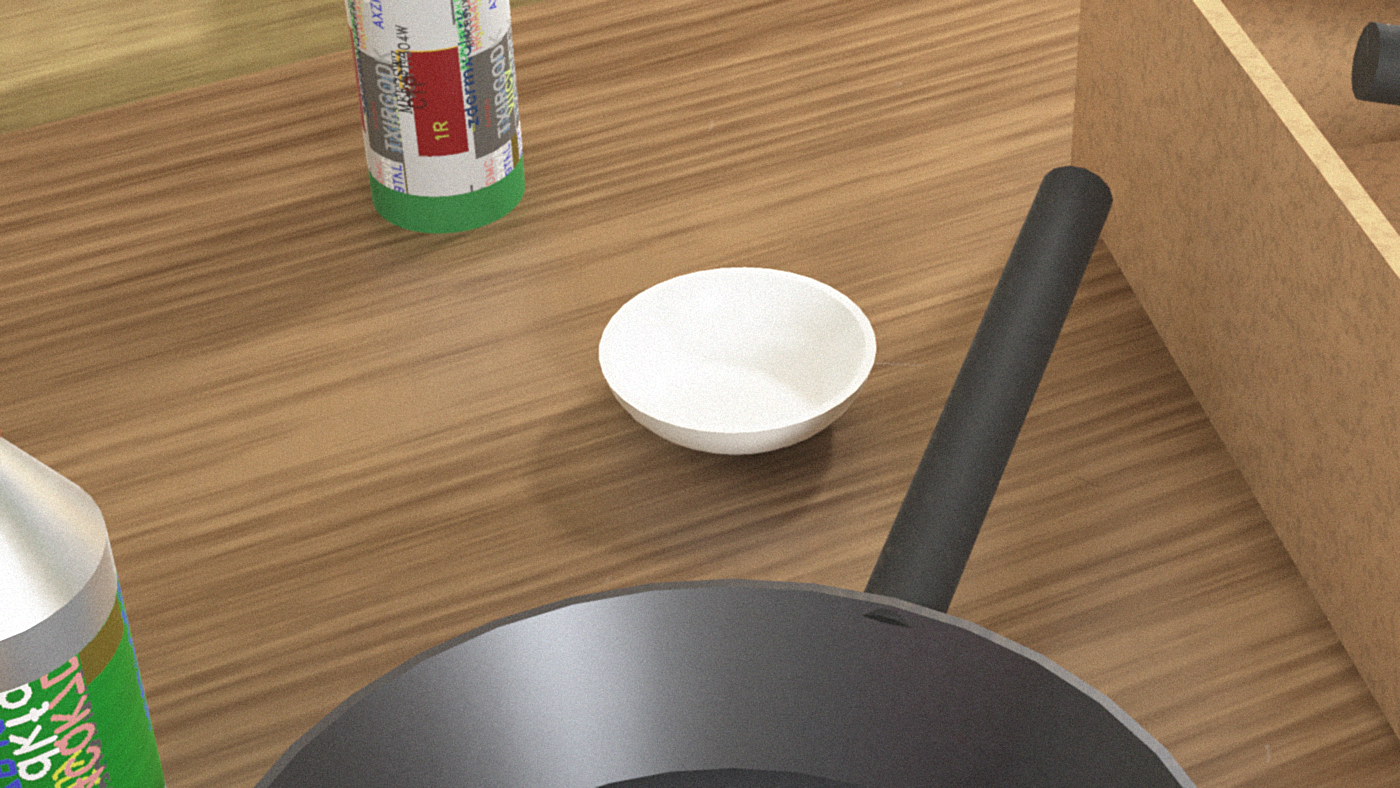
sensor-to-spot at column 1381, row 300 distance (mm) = 634
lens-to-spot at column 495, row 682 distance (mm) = 645
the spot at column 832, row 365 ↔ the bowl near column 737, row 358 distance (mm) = 32
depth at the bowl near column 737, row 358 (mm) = 799
